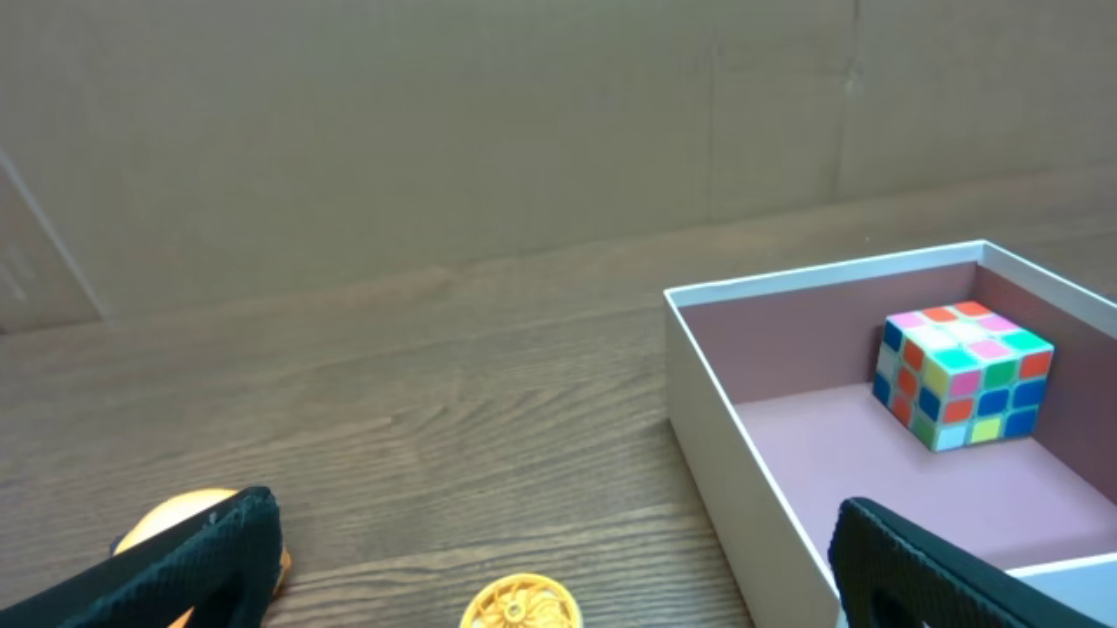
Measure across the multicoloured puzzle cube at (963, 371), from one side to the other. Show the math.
Physical size ≈ 7.7 cm
Opposite edges: (952, 306), (976, 444)
Size in the image = sqrt((976 - 952)^2 + (444 - 306)^2) = 140 px
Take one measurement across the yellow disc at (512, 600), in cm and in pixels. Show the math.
Physical size ≈ 4.4 cm
Opposite edges: (473, 600), (575, 600)
Size in the image = 575 - 473 = 102 px
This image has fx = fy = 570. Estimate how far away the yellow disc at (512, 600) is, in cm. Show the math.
Distance = focal length * physical size / size in the image = 570 * 4.4 / 102 = 24.6 cm
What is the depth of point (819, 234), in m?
0.56
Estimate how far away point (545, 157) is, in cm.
56.7
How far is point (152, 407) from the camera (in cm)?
44.5
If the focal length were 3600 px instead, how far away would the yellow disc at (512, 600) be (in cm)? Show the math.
Distance = focal length * physical size / size in the image = 3600 * 4.4 / 102 = 155.3 cm
